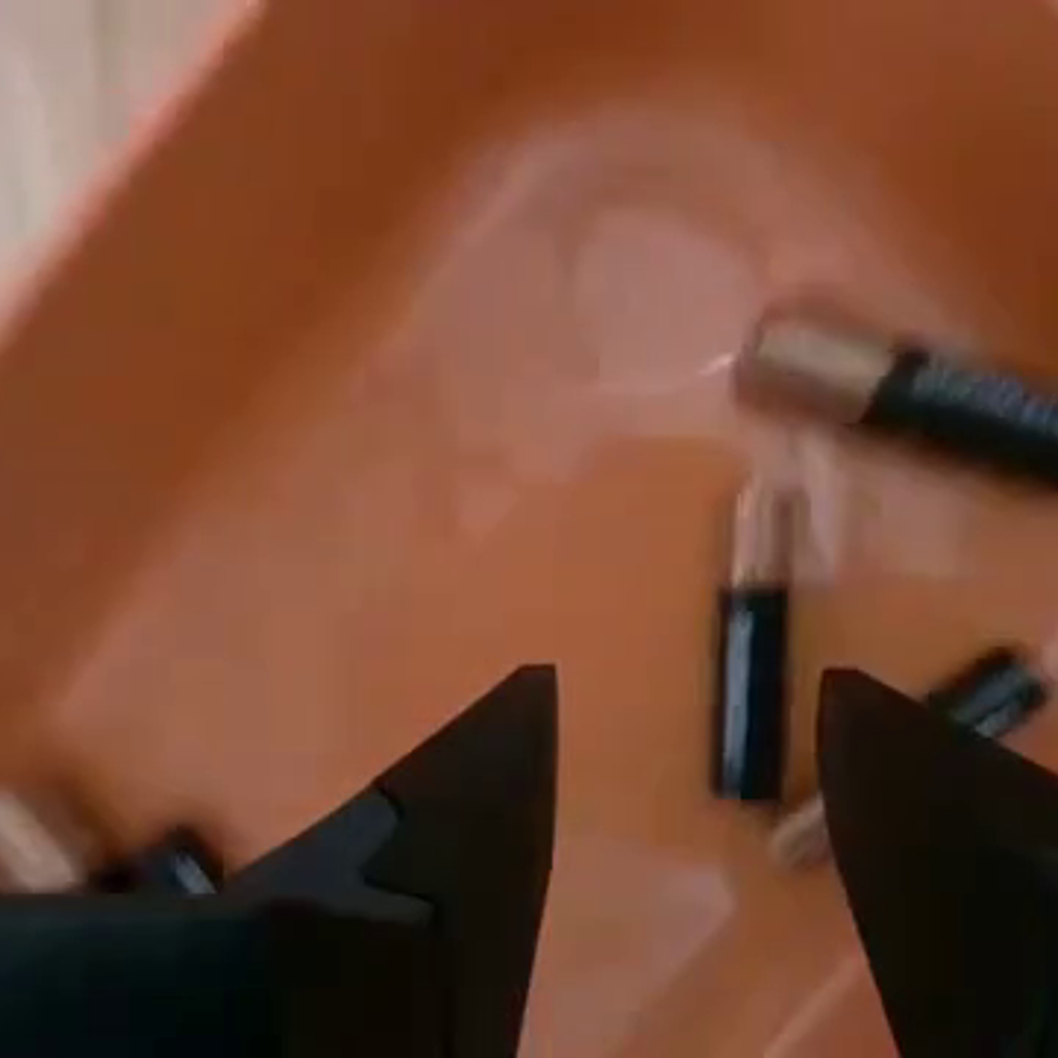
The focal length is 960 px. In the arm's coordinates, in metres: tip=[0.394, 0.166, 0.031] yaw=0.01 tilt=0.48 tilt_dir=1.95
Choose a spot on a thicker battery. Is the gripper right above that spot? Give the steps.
Thicker battery: at (927, 395)
Going straight down, the gripper lands at: (716, 682)
Offset right in the picture ≈ 0.029 m
Offset up in the picture ≈ 0.040 m
Picture right, in the arm's axes = (cos(yaw), sin(yaw)) = (cos(0.01), sin(0.01)) = (1.000, 0.010)
Picture up, in the arm's axes = (-sin(yaw), cos(yaw)) = (-0.010, 1.000)
Move = offset right × picture right + offset up × picture up = 0.029 × (1.000, 0.010) + 0.040 × (-0.010, 1.000) = (0.029, 0.040) m
Goal = tip + move = (0.394, 0.166) + (0.029, 0.040) = (0.423, 0.206) m
Length of the move = √(0.029² + 0.040²) = 0.049 m
Lined up (within 0.02 m)? 0.049 ≥ 0.02, so no
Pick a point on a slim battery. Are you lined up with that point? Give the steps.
Slim battery: at (753, 653)
Going straight down, the gripper lands at: (716, 682)
Offset right in the picture ≈ 0.006 m
Offset up in the picture ≈ 0.005 m
Picture right, in the arm's axes = (cos(yaw), sin(yaw)) = (cos(0.01), sin(0.01)) = (1.000, 0.010)
Picture up, in the arm's axes = (-sin(yaw), cos(yaw)) = (-0.010, 1.000)
Move = offset right × picture right + offset up × picture up = 0.006 × (1.000, 0.010) + 0.005 × (-0.010, 1.000) = (0.006, 0.005) m
Goal = tip + move = (0.394, 0.166) + (0.006, 0.005) = (0.400, 0.171) m
Length of the move = √(0.006² + 0.005²) = 0.008 m
Lined up (within 0.02 m)? 0.008 < 0.02, so yes
